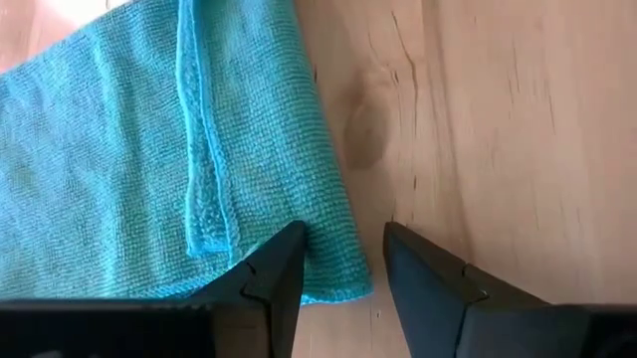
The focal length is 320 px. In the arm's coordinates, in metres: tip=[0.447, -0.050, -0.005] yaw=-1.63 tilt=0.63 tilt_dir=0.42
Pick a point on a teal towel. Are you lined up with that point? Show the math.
Teal towel: pixel (166, 158)
Spot straight below the gripper: (350, 238)
Offset right in the image ≈ -0.076 m
Offset up in the image ≈ 0.034 m
Image right, in the arm's axes = (cos(yaw), sin(yaw)) = (cos(-1.63), sin(-1.63)) = (-0.059, -0.998)
Image up, in the arm's axes = (-sin(yaw), cos(yaw)) = (0.998, -0.059)
Move = offset right × image right + offset up × image up = -0.076 × (-0.059, -0.998) + 0.034 × (0.998, -0.059) = (0.038, 0.074) m
Goal = tip + move = (0.447, -0.050) + (0.038, 0.074) = (0.485, 0.024) m
Distance to move = √(0.038² + 0.074²) = 0.083 m
Lined up (within 0.02 m)? 0.083 ≥ 0.02, so no
